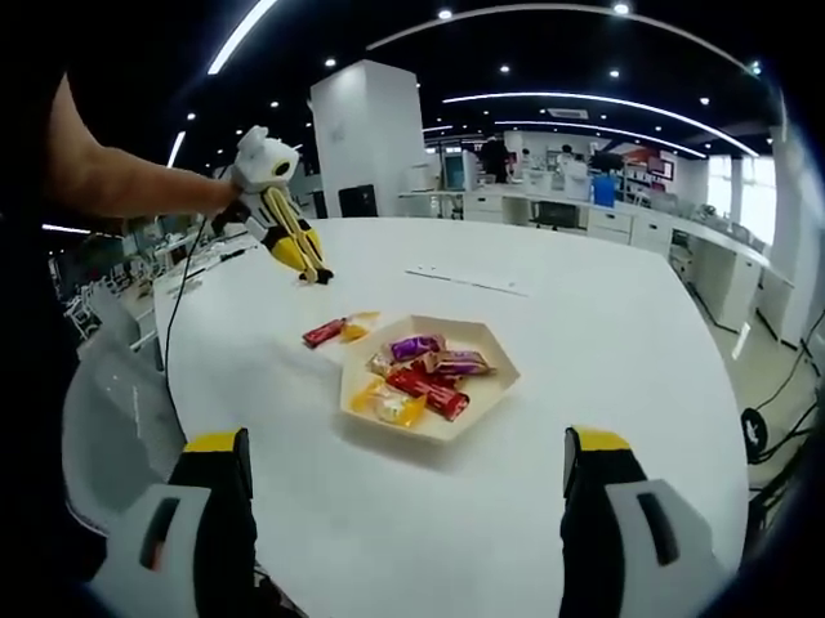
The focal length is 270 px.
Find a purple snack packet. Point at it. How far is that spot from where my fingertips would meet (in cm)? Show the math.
Where the fingertips would meet: at (430, 422), depth ≈ 12.8 cm
Purple snack packet: at (402, 350), depth ≈ 35.5 cm
Forward = object depth - fingertip depth = 35.5 - 12.8 = 22.7 cm
Right of the fingertips ≈ -1.8 cm
Down from the fingertips ≈ -0.4 cm
Distance = sqrt(forward^2 + right^2 + down^2) = sqrt(22.7^2 + (-1.8)^2 + (-0.4)^2) = 22.8 cm
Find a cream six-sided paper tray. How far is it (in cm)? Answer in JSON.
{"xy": [465, 335], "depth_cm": 37.9}
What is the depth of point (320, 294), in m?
0.605
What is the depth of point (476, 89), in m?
3.692
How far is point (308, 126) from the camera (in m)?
4.262
